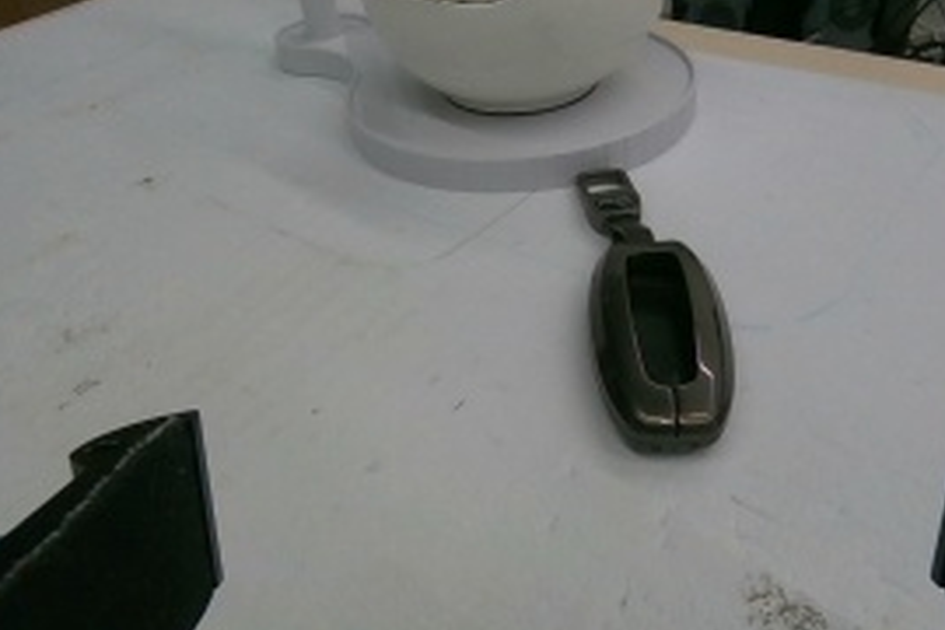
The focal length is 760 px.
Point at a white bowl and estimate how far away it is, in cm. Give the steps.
Position in the image: (512, 43)
Edges: (390, 50), (638, 50)
Apparent size = 638 − 390 = 248 px
Real size ≈ 10.4 cm
Depth = focal length × real size ÷ apparent size = 760 × 10.4 ÷ 248 = 31.9 cm
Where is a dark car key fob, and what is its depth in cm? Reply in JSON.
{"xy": [659, 341], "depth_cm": 22.3}
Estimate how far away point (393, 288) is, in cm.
27.4
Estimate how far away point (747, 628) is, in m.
0.171
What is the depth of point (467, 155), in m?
0.313
